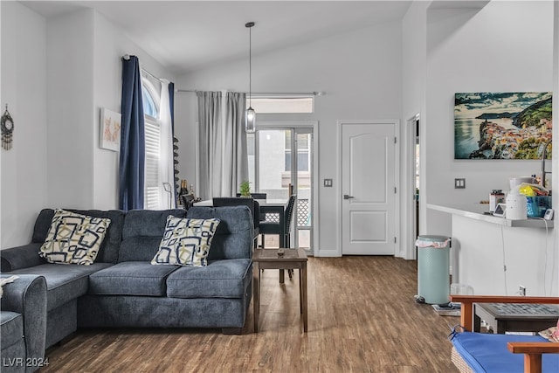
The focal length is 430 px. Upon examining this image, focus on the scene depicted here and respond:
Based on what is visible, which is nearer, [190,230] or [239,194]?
[190,230]

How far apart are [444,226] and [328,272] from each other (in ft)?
4.88

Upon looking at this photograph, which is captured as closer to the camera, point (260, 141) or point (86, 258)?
point (86, 258)

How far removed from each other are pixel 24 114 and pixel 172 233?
169 centimetres

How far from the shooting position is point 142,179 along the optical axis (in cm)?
486

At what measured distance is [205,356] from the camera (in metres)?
2.79

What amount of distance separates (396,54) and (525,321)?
5.11m

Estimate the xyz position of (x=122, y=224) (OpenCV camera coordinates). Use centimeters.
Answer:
(-138, 33, 383)

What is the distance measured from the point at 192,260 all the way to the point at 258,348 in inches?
35.3

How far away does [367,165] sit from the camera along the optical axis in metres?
6.48

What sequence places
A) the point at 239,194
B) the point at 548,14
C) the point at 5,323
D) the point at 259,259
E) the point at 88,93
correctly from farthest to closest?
the point at 239,194 → the point at 548,14 → the point at 88,93 → the point at 259,259 → the point at 5,323

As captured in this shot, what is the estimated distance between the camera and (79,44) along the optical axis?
4074 millimetres

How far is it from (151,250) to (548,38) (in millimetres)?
4709

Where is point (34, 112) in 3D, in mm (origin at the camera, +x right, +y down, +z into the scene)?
(-2218, -672, 3932)

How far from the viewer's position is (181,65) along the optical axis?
6.16 metres

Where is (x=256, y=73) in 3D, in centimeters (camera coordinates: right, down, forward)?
(-35, -168, 648)

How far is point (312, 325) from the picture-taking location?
3.40 meters

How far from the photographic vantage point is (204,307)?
3.16 metres

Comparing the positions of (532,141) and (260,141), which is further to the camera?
(260,141)

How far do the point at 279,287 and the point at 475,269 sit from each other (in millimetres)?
1949

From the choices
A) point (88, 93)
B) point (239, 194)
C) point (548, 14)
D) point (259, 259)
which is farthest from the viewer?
point (239, 194)

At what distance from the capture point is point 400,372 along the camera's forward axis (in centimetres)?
255

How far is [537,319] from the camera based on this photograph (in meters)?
2.01
